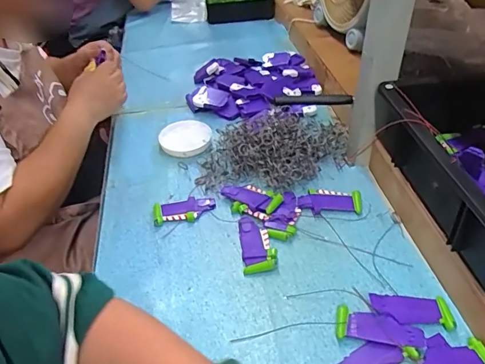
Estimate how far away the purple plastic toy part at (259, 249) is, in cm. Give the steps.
Edge pixels: (248, 216), (255, 273)
Real size ≈ 7.7 cm
Apparent size = √((255 − 248)² + (273 − 216)²) = 57 px
Focal length ≈ 420 px
Depth = focal length × real size / apparent size = 420 × 7.7 / 57 = 56.7 cm
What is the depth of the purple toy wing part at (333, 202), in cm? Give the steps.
Edge pixels: (297, 201), (361, 202)
Real size ≈ 9.4 cm
Apparent size = √((361 − 297)² + (202 − 201)²) = 64 px
Depth = focal length × real size / apparent size = 420 × 9.4 / 64 = 61.7 cm
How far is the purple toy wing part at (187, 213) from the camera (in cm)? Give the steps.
Edge pixels: (152, 214), (215, 206)
Real size ≈ 9.2 cm
Apparent size = √((215 − 152)² + (214 − 206)²) = 64 px
Depth = focal length × real size / apparent size = 420 × 9.2 / 64 = 60.4 cm
